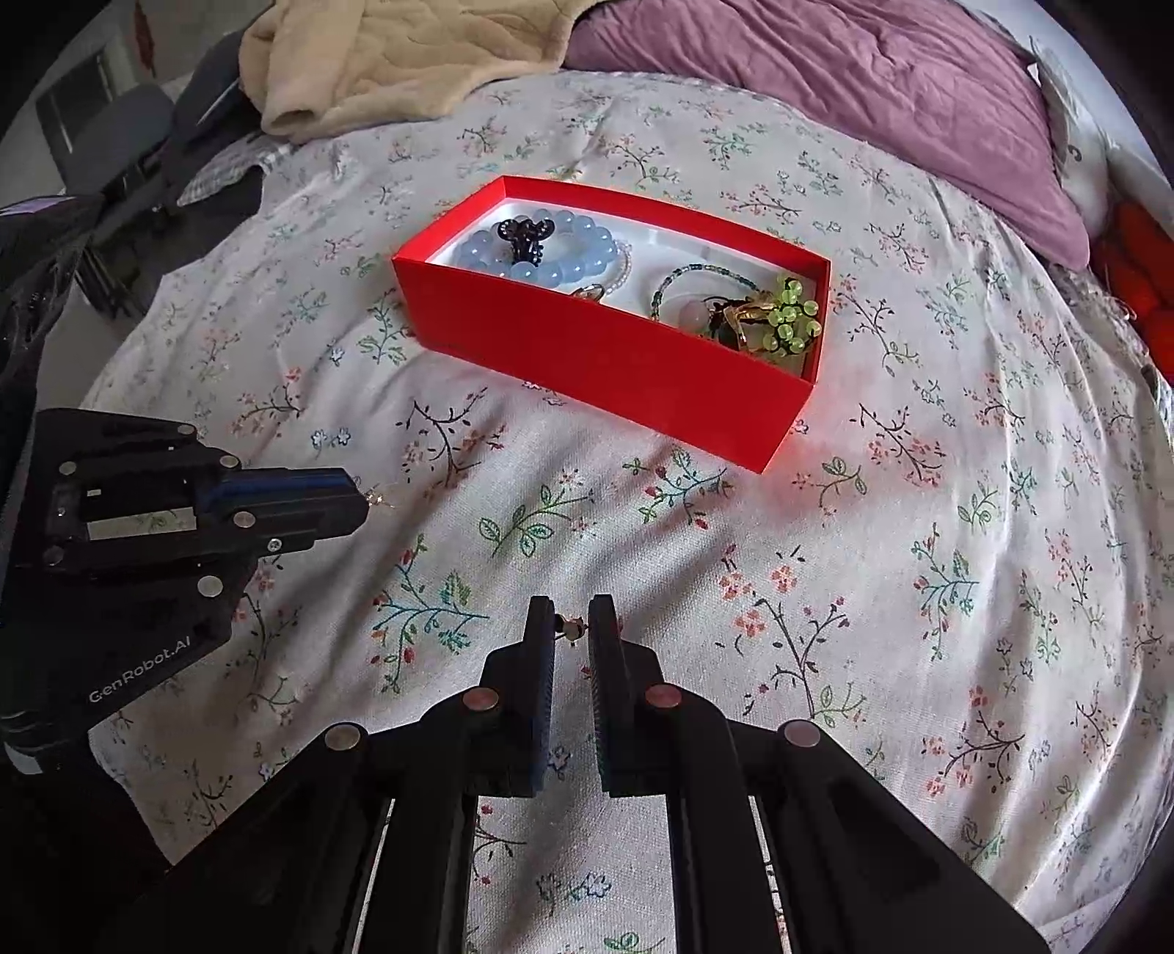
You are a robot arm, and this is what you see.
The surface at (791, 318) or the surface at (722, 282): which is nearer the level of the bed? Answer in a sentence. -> The surface at (722, 282) is lower.
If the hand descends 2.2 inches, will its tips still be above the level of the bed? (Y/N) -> N.
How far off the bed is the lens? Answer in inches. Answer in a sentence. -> It's 6.2 inches up.
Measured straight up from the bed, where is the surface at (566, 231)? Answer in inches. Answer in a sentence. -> It's 1.2 inches up.
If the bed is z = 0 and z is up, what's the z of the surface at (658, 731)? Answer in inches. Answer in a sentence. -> Its height is 2.9 inches.
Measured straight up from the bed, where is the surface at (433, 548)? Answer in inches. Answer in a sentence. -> It's 0.0 inches up.
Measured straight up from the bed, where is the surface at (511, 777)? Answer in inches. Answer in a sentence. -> Its height is 3.3 inches.
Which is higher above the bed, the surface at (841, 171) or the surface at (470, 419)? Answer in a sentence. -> It's the surface at (841, 171).
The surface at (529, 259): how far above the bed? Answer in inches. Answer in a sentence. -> Its height is 1.3 inches.
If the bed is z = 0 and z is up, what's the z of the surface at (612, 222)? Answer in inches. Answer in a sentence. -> Its height is 1.3 inches.
